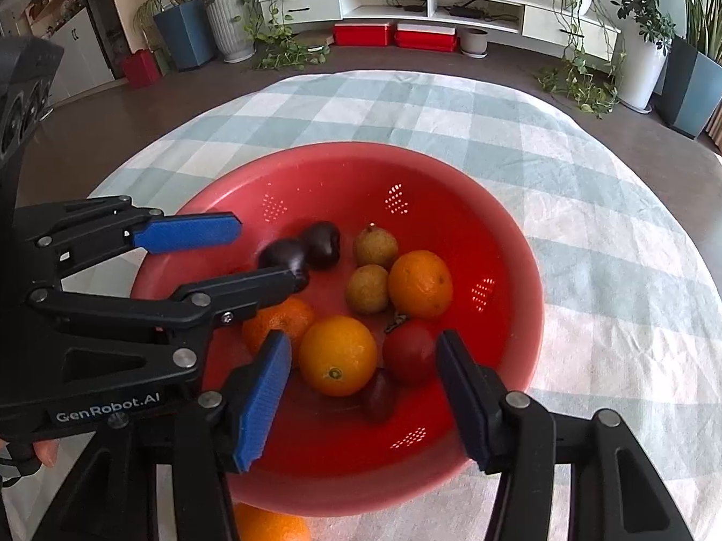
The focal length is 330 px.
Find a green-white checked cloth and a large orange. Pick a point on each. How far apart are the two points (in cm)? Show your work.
Green-white checked cloth: at (636, 339), depth ≈ 15.2 cm
Large orange: at (418, 281), depth ≈ 15.9 cm
Difference across the image ≈ 15.5 cm
Depth difference = 15.9 - 15.2 = 0.7 cm
Straight-line distance = √(difference across the image² + depth difference²) = √(15.5² + 0.7²) = 15.5 cm
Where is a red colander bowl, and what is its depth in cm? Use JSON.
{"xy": [326, 460], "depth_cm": 11.2}
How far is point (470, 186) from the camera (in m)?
0.17
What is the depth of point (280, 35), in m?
1.64
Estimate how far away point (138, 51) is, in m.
1.77
